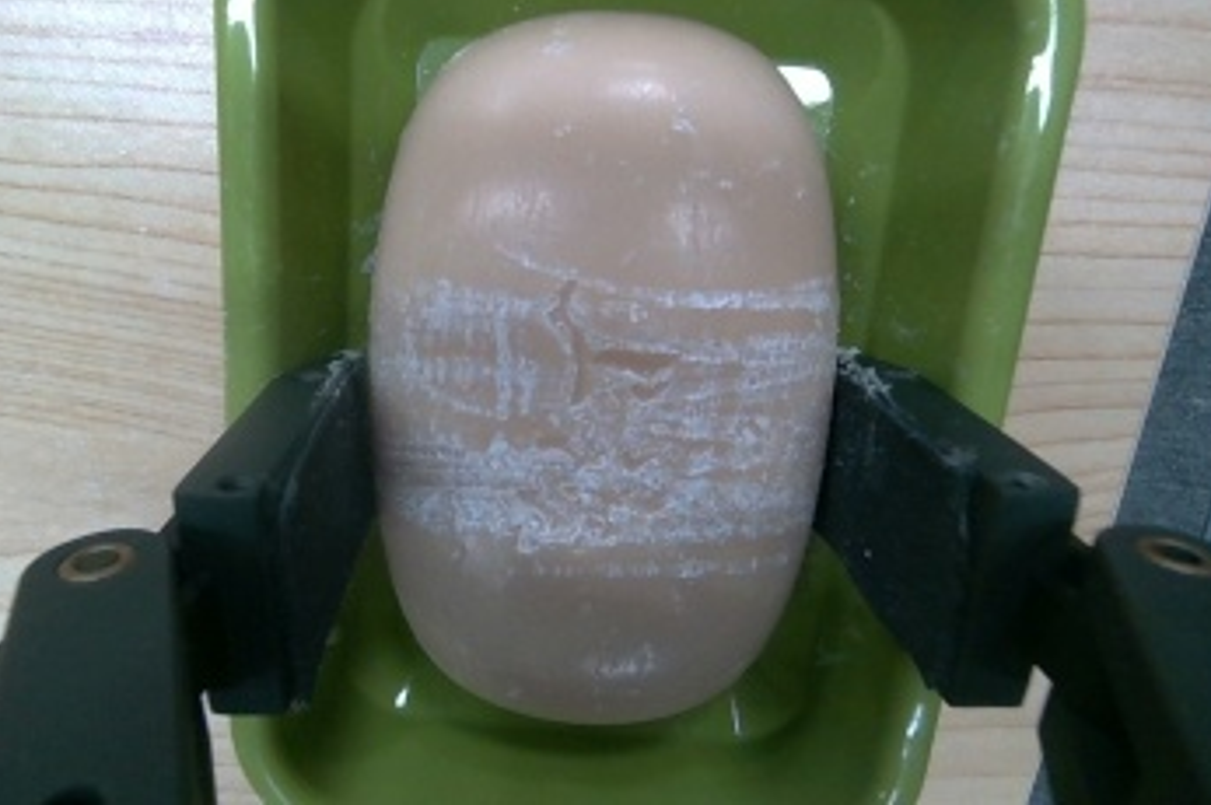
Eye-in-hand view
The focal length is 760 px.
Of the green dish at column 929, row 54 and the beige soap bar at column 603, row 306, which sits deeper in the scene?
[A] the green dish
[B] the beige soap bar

A

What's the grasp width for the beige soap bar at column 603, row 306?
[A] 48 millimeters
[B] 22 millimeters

A

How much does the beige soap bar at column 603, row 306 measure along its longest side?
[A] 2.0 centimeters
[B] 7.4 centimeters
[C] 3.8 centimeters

B

